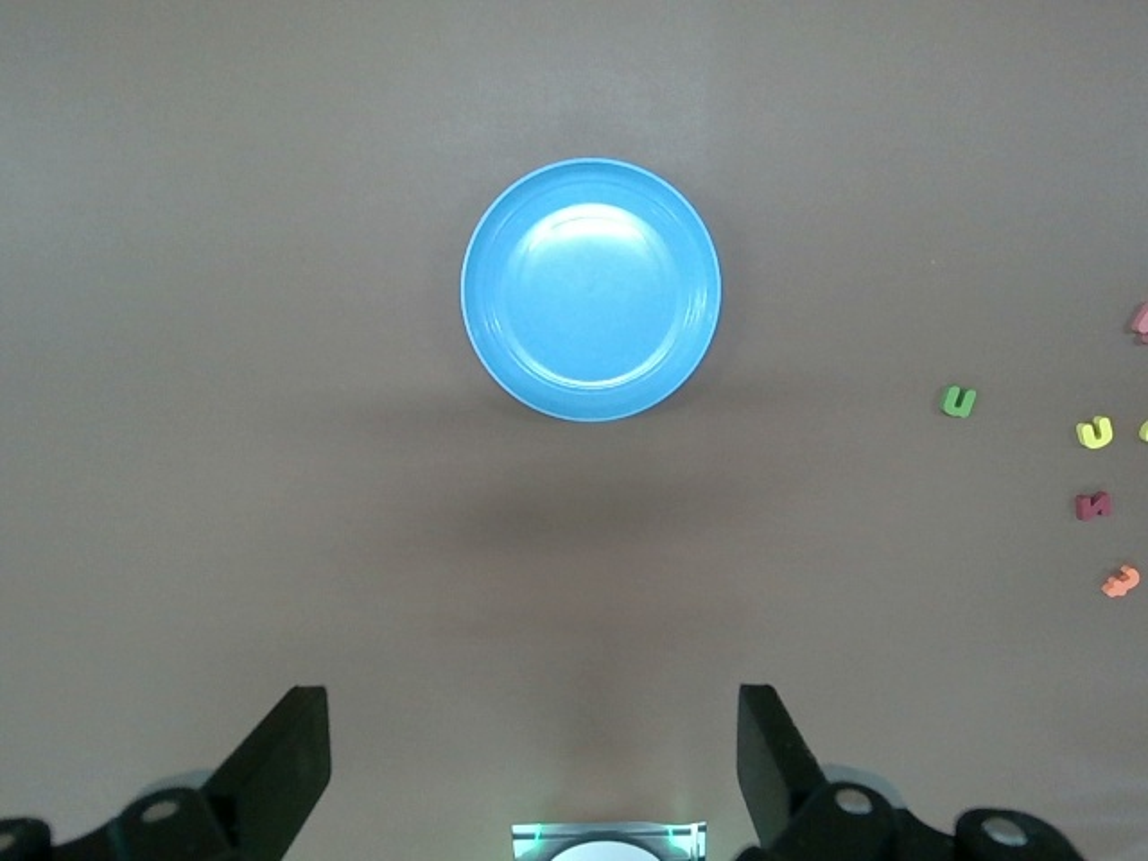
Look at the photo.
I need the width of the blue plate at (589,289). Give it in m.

about 0.198 m

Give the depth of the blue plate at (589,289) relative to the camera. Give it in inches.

about 21.3 in

